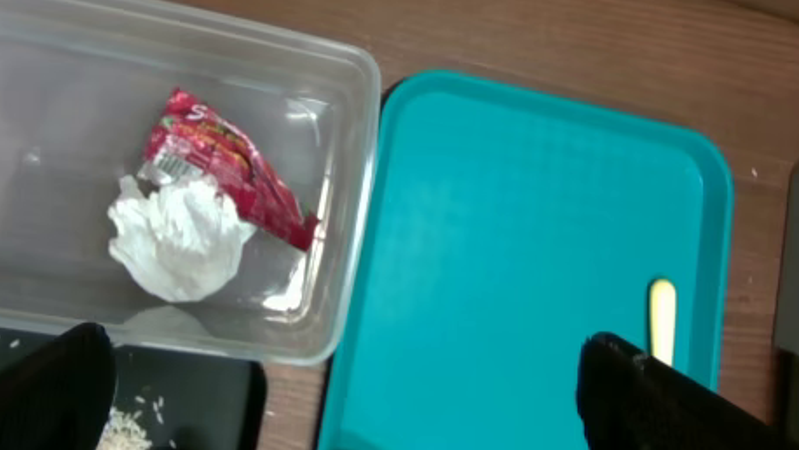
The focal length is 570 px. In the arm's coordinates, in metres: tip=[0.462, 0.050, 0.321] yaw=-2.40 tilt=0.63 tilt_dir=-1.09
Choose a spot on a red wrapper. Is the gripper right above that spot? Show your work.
Red wrapper: at (198, 145)
Where the gripper would land: (262, 269)
Error right in the image: about -0.048 m
Error up in the image: about 0.085 m
Image right, in the arm's axes = (cos(yaw), sin(yaw)) = (cos(-2.40), sin(-2.40)) = (-0.737, -0.675)
Image up, in the arm's axes = (-sin(yaw), cos(yaw)) = (0.675, -0.737)
Move = error right * image right + error up * image up = -0.048 * (-0.737, -0.675) + 0.085 * (0.675, -0.737) = (0.093, -0.030) m
Goal = tip + move = (0.462, 0.050) + (0.093, -0.030) = (0.555, 0.020) m
Length of the move = sqrt(0.093^2 + (-0.030)^2) = 0.098 m
Lined up (within 0.02 m)? 0.098 >= 0.02, so no
